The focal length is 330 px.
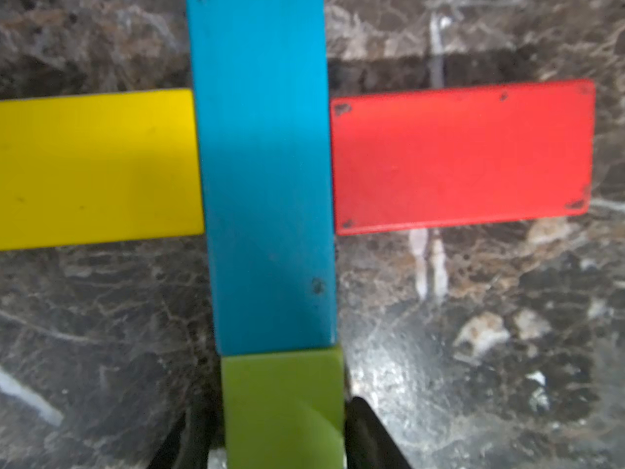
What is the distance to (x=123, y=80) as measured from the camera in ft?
0.25

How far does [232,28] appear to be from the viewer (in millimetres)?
67

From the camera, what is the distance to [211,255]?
74 mm

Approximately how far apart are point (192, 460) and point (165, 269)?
1.69 inches

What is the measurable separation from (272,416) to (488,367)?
6.6 cm

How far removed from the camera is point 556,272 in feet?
0.34

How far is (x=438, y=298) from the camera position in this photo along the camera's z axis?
10.1cm

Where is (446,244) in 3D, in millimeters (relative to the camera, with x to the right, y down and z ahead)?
(37, 2, 99)

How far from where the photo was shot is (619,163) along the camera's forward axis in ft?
0.34

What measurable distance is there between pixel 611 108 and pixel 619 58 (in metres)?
0.01

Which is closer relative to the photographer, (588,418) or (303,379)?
(303,379)

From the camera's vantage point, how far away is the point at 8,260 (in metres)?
0.08

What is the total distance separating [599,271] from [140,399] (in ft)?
0.45

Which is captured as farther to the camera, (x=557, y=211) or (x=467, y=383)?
(x=467, y=383)

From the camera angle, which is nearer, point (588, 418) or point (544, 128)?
point (544, 128)

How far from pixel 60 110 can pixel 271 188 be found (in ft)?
0.15

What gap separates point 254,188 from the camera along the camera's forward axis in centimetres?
7.3

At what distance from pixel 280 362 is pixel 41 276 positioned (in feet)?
0.22

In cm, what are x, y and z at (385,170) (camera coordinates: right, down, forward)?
(1.6, -1.4, 7.7)

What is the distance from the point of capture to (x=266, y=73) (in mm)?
69

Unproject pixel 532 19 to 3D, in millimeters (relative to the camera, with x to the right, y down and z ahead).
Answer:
(57, -53, 93)
